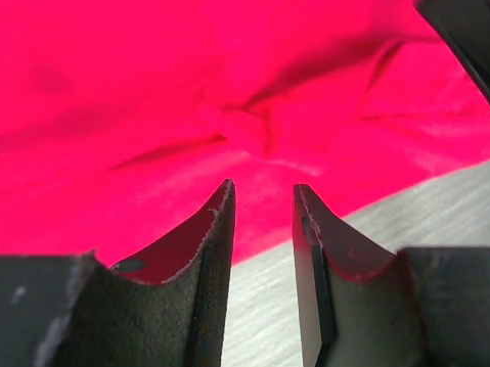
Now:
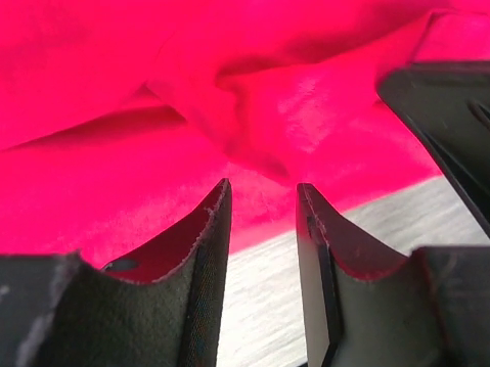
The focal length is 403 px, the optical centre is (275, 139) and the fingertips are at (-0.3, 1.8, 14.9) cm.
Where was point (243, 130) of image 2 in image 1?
[269, 142]
